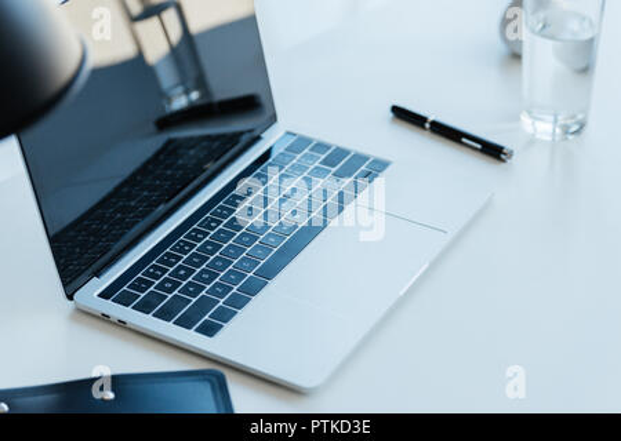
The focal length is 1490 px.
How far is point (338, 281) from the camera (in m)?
1.104
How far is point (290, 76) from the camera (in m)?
1.388
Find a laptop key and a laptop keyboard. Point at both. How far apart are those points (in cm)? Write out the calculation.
Laptop key: pixel (287, 251), depth ≈ 113.6 cm
Laptop keyboard: pixel (244, 236), depth ≈ 115.0 cm
Difference across the image ≈ 3.5 cm
Depth difference = 115.0 - 113.6 = 1.4 cm
Straight-line distance = √(difference across the image² + depth difference²) = √(3.5² + 1.4²) = 3.8 cm
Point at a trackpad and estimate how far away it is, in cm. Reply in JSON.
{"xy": [359, 263], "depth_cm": 112.0}
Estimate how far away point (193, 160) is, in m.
1.204
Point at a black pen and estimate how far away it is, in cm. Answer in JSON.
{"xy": [454, 134], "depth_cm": 127.0}
